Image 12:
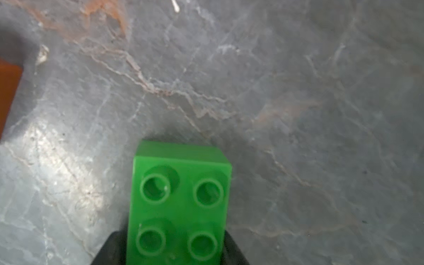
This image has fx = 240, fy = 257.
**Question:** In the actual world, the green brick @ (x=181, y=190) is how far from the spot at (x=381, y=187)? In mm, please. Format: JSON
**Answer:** {"value_mm": 85}

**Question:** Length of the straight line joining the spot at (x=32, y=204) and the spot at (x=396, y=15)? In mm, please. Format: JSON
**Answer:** {"value_mm": 157}

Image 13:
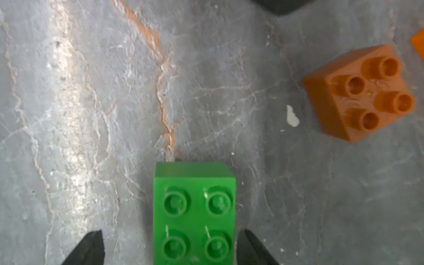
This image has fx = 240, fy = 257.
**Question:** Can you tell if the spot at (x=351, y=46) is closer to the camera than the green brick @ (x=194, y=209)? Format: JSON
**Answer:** {"value": false}

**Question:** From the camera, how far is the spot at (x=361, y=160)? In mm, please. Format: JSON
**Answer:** {"value_mm": 149}

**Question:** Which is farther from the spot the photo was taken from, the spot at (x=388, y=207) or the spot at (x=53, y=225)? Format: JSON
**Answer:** {"value": "spot at (x=388, y=207)"}

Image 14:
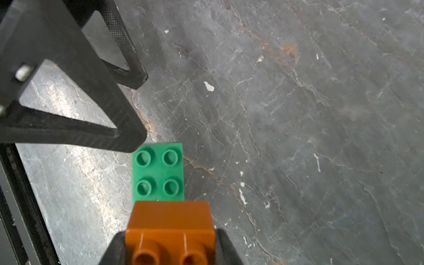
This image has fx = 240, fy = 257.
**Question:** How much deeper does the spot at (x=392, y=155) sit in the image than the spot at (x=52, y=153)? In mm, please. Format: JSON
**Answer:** {"value_mm": 49}

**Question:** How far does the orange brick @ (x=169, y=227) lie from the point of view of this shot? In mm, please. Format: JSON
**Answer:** {"value_mm": 86}

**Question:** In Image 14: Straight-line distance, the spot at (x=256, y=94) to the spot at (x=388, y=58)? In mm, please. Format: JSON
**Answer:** {"value_mm": 126}

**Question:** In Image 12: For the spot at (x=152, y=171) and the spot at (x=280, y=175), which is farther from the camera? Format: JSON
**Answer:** {"value": "spot at (x=280, y=175)"}

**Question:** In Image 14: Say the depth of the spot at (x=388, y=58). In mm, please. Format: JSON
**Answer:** {"value_mm": 250}

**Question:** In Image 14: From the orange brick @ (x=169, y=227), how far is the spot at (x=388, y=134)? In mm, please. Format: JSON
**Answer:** {"value_mm": 240}

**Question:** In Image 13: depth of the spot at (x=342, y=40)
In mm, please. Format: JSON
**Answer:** {"value_mm": 135}

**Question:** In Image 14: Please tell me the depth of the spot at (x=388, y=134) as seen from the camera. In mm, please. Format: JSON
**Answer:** {"value_mm": 250}

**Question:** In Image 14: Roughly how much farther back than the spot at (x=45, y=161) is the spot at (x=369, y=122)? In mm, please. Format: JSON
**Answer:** {"value_mm": 47}

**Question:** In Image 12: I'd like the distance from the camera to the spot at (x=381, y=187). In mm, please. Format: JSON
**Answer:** {"value_mm": 113}

